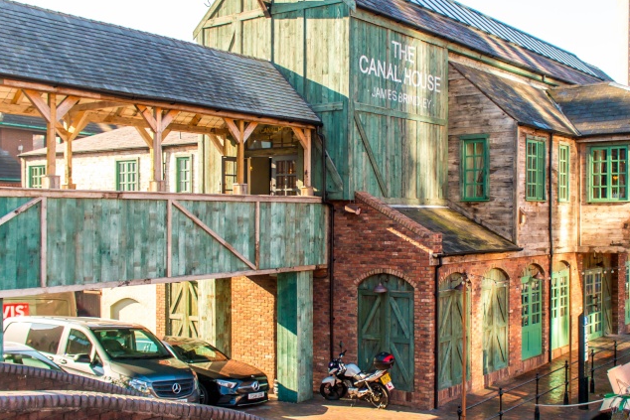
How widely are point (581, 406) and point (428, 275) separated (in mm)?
4662

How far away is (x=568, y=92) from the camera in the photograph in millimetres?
24224

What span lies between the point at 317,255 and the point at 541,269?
23.7 feet

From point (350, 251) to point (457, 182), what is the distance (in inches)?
189

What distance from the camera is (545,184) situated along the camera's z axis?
66.6 feet

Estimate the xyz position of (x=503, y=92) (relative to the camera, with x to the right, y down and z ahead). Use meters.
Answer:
(5.27, -3.29, 21.23)

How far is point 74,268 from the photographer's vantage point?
12076 millimetres

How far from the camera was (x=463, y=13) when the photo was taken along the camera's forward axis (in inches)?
981

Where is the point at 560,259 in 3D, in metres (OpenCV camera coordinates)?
(7.13, 1.44, 21.79)

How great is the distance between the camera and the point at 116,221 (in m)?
12.8

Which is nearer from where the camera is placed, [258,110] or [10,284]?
[10,284]

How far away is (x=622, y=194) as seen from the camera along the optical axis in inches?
816

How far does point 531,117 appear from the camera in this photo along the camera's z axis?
65.9 feet

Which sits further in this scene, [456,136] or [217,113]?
[456,136]

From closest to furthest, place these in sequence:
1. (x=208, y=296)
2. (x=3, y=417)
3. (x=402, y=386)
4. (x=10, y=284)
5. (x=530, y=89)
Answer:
(x=3, y=417) < (x=10, y=284) < (x=402, y=386) < (x=208, y=296) < (x=530, y=89)

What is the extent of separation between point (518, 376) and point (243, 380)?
7920mm

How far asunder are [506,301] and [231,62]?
9028mm

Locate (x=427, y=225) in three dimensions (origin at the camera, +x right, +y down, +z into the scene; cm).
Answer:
(264, 37, 1776)

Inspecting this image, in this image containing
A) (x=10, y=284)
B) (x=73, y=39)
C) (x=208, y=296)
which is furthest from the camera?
(x=208, y=296)

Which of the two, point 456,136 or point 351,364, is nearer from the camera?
point 351,364

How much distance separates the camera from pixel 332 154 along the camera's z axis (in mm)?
17272

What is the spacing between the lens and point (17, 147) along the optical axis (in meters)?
37.5

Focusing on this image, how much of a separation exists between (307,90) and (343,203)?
278cm
